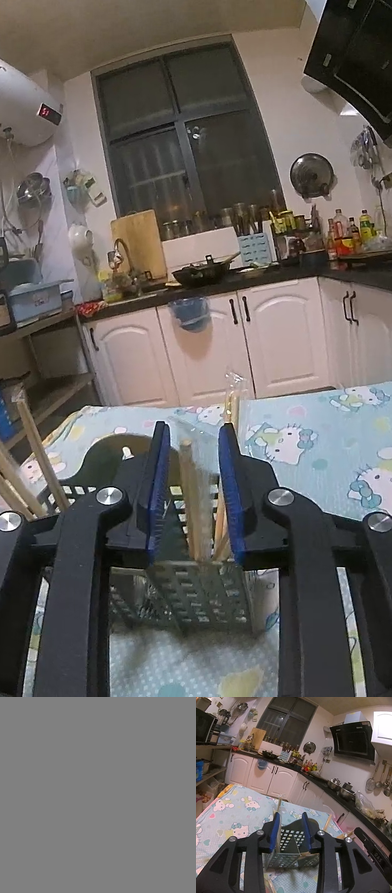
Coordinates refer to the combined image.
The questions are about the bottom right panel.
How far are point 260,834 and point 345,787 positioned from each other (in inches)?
50.29

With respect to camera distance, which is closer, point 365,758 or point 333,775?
point 365,758

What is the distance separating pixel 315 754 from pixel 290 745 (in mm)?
652

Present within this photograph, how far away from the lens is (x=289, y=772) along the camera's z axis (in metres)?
1.61

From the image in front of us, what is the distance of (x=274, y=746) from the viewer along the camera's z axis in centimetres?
182.0

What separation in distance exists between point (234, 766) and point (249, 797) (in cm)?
116.0

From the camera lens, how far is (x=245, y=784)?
147.5 cm

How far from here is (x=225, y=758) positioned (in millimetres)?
1133

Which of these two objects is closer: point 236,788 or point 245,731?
point 236,788

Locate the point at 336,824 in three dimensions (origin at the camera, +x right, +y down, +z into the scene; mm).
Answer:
(314, 221, 619)

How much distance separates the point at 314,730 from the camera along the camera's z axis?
186.4 cm

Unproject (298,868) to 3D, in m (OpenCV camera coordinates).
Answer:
(0.019, 0.237, 0.232)

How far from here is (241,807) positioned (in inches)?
15.27

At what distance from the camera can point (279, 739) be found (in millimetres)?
1868

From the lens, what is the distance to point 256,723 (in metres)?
1.45

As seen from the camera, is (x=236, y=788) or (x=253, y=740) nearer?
(x=236, y=788)

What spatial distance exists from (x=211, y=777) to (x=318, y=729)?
2464 millimetres
